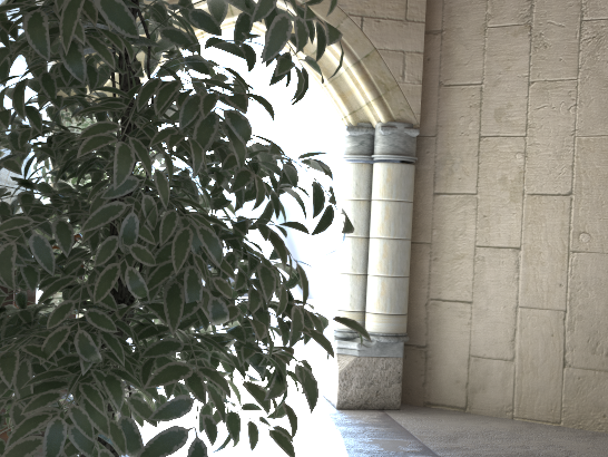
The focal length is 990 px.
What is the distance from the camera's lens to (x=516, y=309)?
5.85m

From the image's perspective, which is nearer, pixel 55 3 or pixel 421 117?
pixel 55 3

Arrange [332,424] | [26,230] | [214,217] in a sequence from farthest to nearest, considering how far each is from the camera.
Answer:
[332,424] > [214,217] > [26,230]

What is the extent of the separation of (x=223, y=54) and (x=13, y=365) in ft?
22.0

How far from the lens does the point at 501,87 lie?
598cm

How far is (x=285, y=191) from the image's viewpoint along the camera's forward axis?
167cm

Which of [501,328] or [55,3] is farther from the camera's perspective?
[501,328]

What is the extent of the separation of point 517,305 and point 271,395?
454 cm

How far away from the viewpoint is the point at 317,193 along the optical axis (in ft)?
5.58

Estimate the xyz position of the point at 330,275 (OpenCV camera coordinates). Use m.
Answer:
(0.21, 0.38, 7.88)

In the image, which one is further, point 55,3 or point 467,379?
point 467,379

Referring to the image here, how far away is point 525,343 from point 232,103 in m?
4.76

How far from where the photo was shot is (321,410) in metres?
5.89

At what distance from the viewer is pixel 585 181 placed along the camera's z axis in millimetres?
5629

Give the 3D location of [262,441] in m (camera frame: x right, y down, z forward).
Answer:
(-0.21, 1.06, 4.88)

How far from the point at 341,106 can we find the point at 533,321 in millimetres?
1785

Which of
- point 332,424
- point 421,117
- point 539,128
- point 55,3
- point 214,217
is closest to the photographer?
point 55,3

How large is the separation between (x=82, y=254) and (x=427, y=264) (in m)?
4.88

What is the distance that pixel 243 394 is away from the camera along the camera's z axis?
6.45 metres

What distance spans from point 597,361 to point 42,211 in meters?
4.57

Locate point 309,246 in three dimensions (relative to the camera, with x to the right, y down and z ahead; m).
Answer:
(0.04, 0.15, 7.86)

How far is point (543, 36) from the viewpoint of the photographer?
583 centimetres

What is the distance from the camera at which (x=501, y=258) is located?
5924 millimetres
